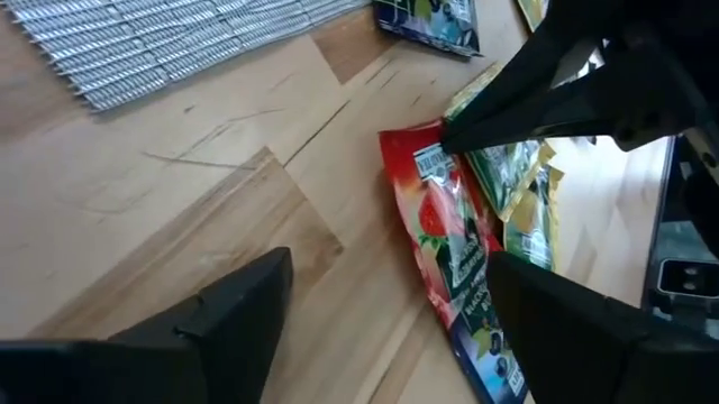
Camera distance of the red strawberry sachet at (449, 253), in mm? No need to be exact.
153mm
quick q: pixel (261, 319) under 210mm from the cam?
Yes
What's the camera's distance to pixel (339, 302), in mm? No need to be exact.
120mm
the depth at pixel (690, 268), in mm? No need to be exact.
328mm
Which of pixel (485, 336) or pixel (160, 250) is the shorter distance from the camera?
Pixel (160, 250)
distance from the red strawberry sachet at (449, 253) to pixel (339, 302), in mm? No need to be exact.
56mm
